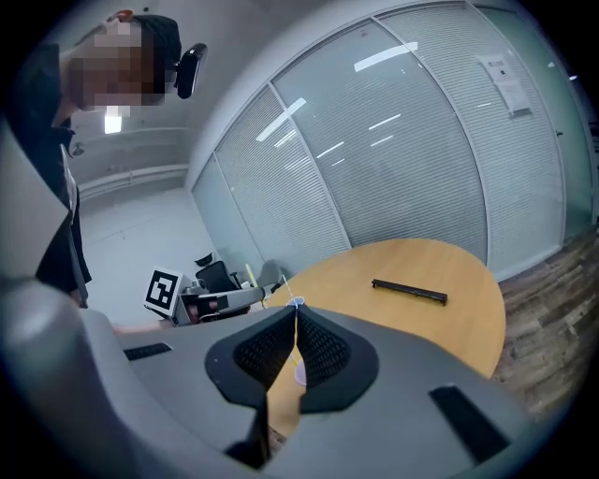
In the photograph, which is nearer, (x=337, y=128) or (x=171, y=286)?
(x=171, y=286)

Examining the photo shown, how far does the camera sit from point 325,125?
88.5cm

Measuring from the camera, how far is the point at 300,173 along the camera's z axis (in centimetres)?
112.8

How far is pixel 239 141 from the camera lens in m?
1.325

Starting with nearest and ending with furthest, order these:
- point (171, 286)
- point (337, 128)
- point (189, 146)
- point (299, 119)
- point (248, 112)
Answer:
point (171, 286), point (337, 128), point (299, 119), point (248, 112), point (189, 146)

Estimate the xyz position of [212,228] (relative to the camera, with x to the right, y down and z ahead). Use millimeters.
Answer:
(-1499, -153, 2222)

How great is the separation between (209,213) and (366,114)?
245.6 centimetres

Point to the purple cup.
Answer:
(298, 371)

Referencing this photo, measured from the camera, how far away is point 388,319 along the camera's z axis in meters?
0.336

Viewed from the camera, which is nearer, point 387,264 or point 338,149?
point 387,264

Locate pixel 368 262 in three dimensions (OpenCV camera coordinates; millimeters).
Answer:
(362, 132, 699)

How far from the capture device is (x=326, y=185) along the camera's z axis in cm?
105.5

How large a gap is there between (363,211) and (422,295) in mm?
775

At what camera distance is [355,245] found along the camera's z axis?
1.122m

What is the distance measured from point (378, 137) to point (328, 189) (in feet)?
1.695

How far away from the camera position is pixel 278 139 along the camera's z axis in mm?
1110

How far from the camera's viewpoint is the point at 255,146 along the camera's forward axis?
1247 millimetres

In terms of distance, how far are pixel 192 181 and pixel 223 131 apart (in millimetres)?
1280
